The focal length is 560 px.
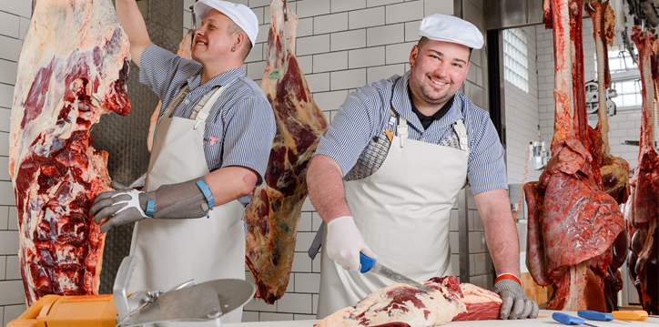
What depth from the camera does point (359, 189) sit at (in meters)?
2.41

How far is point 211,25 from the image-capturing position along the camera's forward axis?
2.44m

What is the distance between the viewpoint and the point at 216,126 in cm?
223

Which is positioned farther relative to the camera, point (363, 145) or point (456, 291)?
point (363, 145)

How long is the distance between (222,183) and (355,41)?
1.85 meters

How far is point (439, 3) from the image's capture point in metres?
3.34

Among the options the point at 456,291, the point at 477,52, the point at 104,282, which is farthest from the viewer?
the point at 477,52

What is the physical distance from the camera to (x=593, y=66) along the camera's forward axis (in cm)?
659

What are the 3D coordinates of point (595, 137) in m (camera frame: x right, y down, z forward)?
(1.38, -0.14, 2.88)

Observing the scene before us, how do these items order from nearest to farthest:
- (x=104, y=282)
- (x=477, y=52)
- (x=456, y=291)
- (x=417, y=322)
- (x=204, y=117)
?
(x=417, y=322), (x=456, y=291), (x=204, y=117), (x=104, y=282), (x=477, y=52)

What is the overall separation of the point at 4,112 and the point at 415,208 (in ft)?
6.90

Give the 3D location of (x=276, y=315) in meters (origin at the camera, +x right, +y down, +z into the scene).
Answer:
(-0.36, 1.01, 3.72)

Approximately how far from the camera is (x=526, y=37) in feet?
20.0

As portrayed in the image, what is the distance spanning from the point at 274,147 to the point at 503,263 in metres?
1.34

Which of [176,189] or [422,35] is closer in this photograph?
[176,189]

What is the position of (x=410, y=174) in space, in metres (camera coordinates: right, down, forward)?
(0.34, 0.05, 2.33)

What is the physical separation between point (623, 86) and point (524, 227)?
350cm

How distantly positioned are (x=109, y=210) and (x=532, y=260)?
1.78m

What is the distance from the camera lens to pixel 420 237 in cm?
237

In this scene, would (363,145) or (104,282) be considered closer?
(363,145)

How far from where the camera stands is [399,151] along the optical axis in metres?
2.33

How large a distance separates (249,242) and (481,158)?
127 cm

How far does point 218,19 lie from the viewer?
2441mm
